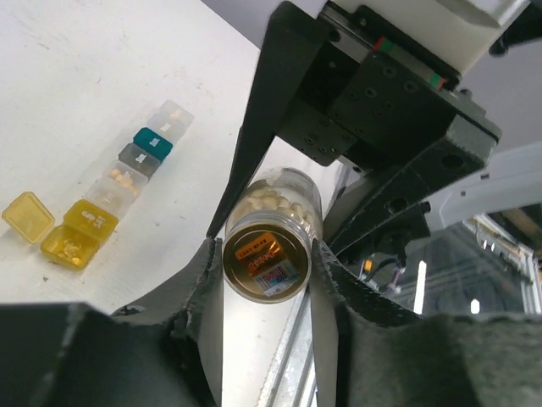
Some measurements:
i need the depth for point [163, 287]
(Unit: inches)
~3.6 inches
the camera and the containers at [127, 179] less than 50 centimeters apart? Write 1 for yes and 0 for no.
1
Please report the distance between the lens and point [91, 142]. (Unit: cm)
~36.2 centimeters
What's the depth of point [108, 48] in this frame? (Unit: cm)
~42.8 centimeters
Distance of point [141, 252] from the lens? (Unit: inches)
~13.3 inches
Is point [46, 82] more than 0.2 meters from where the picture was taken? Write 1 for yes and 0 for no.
1
